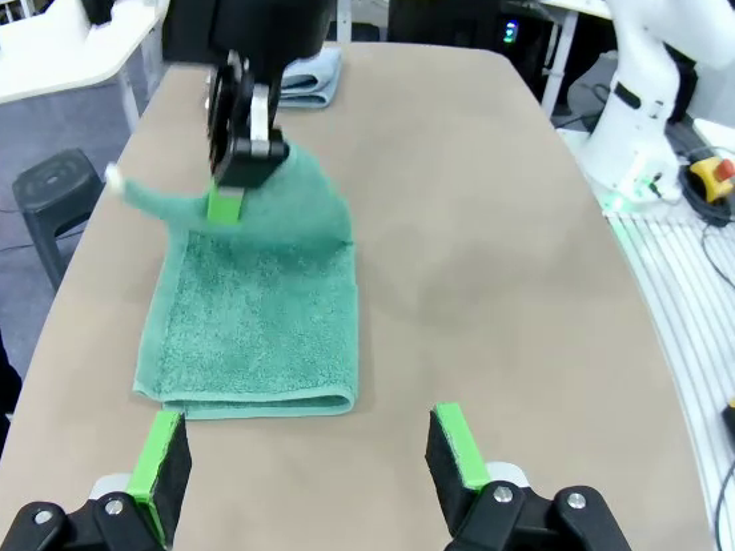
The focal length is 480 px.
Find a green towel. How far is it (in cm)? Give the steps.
Pixel: (250, 330)
Edges: (156, 288), (354, 277)
Size in pixels = √((354 - 156)² + (288 - 277)²) = 198 px
True size ≈ 18.1 cm
Distance from the camera = focal length · true size / size in pixels = 480 · 18.1 / 198 = 43.9 cm
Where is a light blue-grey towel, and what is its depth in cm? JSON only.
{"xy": [310, 80], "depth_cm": 64.8}
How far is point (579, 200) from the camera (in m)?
0.511
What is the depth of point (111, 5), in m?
0.212
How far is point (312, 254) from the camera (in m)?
0.448
